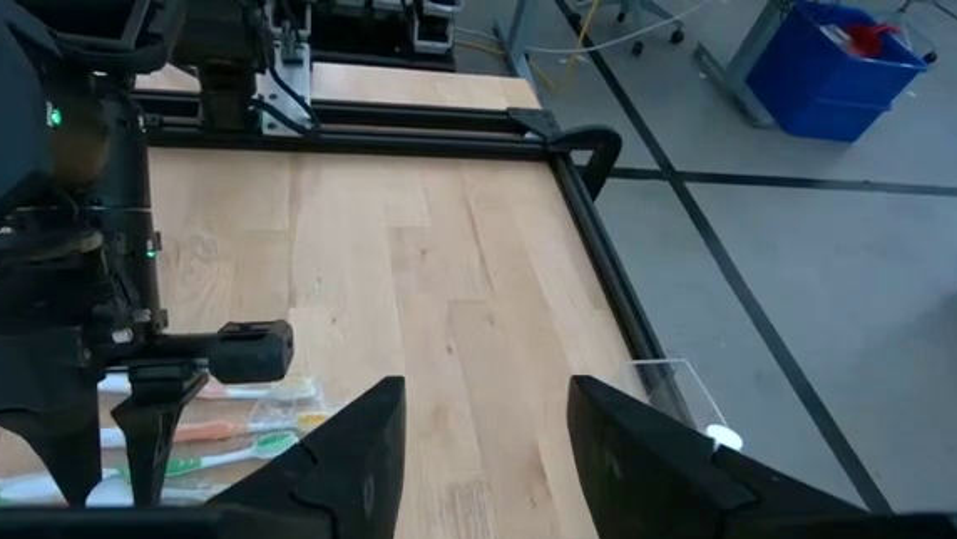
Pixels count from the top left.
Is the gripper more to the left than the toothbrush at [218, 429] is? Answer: no
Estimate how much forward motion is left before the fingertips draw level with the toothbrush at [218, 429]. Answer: 0.230 meters
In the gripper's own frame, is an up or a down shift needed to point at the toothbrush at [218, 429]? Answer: down
